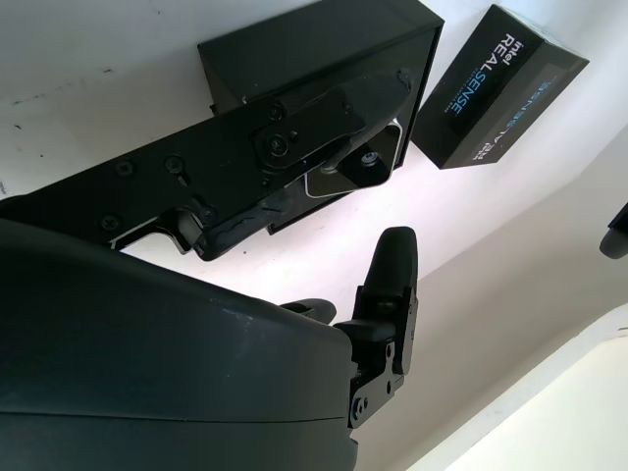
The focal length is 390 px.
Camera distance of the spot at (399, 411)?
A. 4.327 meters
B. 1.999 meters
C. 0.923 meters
C.
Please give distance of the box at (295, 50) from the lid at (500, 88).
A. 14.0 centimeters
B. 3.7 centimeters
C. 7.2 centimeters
A.
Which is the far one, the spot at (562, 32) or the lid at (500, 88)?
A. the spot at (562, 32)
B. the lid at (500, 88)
A.
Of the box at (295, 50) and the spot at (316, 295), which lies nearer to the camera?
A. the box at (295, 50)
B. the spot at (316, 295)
A.
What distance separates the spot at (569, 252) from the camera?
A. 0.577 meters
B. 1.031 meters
B.
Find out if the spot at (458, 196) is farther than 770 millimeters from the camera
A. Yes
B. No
B.
